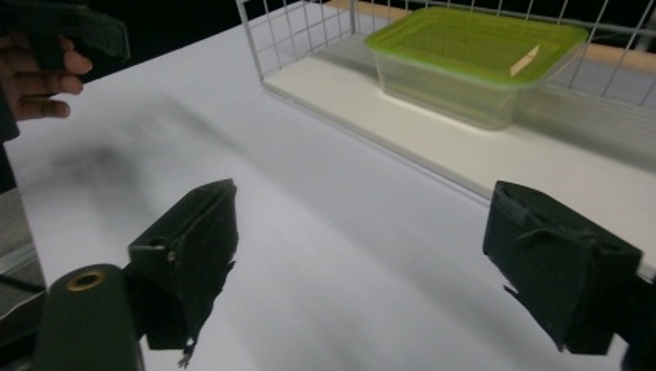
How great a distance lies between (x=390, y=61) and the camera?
0.29m

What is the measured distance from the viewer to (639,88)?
294 mm

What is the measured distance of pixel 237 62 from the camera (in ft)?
1.52

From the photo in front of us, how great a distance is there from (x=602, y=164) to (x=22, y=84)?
17.71 inches

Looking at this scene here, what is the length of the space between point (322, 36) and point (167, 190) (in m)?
0.30

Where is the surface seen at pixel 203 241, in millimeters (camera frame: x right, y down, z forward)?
(-27, 12, 73)

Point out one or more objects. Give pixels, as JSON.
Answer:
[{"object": "green lid", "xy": [477, 59]}, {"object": "white wire basket", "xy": [299, 36]}]

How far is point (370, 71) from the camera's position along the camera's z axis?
36.5 cm

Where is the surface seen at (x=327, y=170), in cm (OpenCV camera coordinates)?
(0.0, -1.2, 28.1)

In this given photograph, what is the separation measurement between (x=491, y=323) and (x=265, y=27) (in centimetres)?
53.4

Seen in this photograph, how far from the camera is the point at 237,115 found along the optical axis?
1.193 ft

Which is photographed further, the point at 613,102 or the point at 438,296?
the point at 613,102

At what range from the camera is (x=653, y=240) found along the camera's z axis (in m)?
0.18

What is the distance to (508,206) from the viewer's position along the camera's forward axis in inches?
3.12

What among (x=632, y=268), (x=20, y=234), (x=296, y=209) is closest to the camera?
(x=632, y=268)

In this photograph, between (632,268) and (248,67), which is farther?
(248,67)

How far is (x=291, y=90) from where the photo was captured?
14.09 inches

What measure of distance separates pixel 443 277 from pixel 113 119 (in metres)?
0.39
